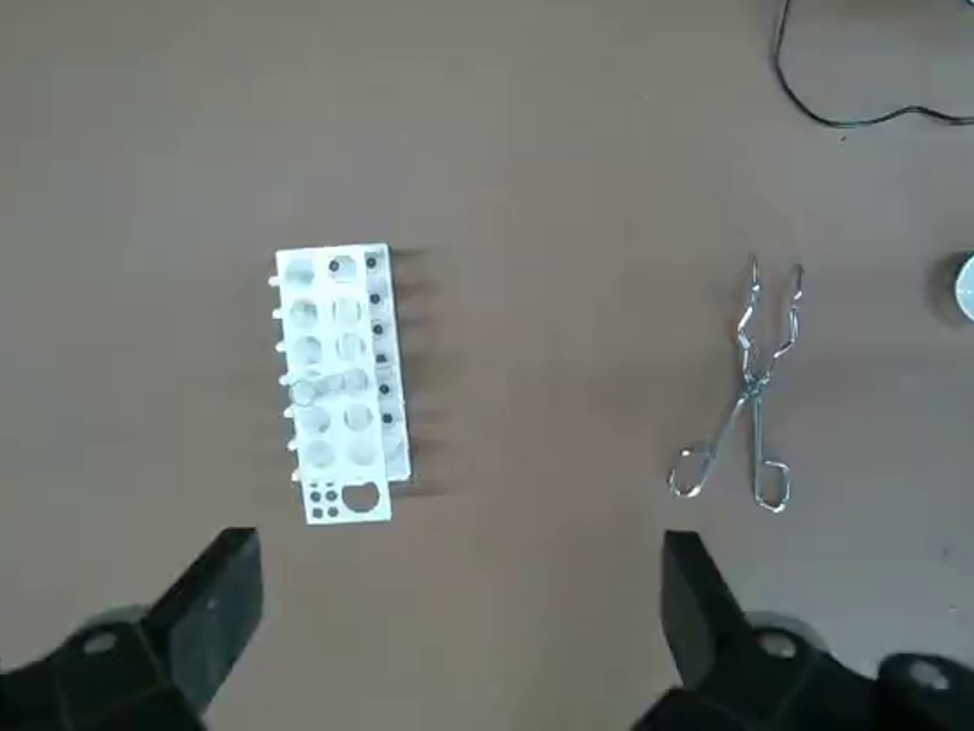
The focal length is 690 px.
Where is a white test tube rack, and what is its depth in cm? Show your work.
Pixel: (344, 384)
Edge pixels: (329, 247), (356, 522)
Size in the image = sqrt((356 - 329)^2 + (522 - 247)^2) = 276 px
True size: about 22.1 cm
Distance = focal length * true size / size in the image = 690 * 22.1 / 276 = 55.3 cm
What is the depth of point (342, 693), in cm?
67.9
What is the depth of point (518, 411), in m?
0.634
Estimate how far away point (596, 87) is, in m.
0.594
